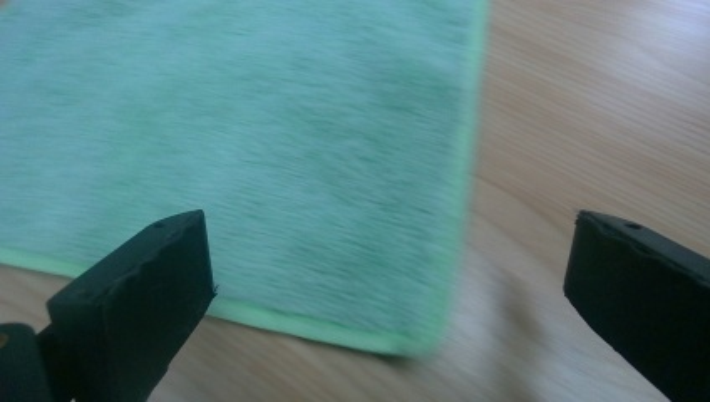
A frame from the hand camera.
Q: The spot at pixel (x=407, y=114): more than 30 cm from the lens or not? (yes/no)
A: no
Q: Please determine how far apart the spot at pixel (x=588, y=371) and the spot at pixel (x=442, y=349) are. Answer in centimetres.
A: 4.2 cm
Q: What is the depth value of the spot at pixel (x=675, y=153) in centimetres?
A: 13.5 cm
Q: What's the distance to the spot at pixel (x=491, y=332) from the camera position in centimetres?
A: 11.1 cm
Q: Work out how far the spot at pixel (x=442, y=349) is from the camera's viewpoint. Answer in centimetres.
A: 11.0 cm
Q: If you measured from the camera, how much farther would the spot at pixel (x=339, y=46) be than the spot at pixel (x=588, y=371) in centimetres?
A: 6.3 cm
